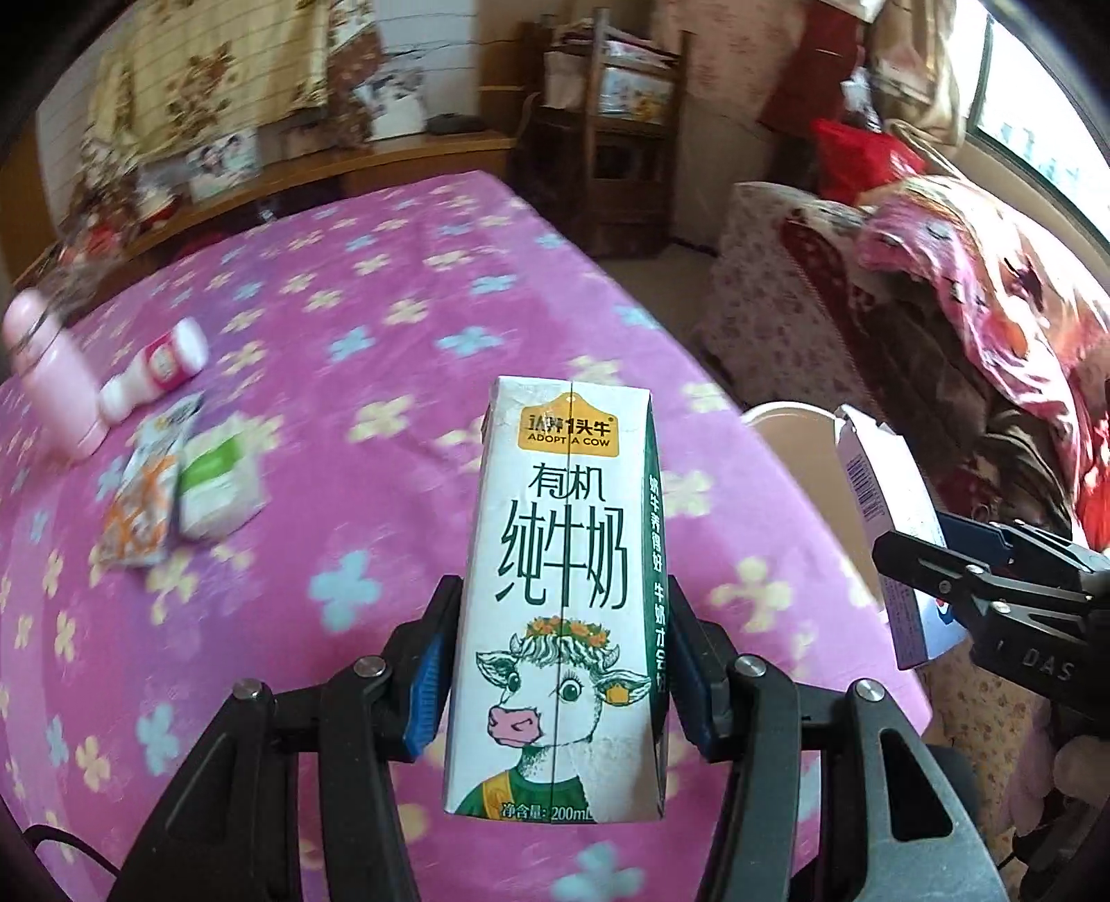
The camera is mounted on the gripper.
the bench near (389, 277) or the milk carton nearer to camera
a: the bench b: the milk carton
b

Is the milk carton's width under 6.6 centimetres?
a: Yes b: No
a

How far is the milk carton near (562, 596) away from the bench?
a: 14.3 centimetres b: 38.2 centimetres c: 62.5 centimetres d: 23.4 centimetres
b

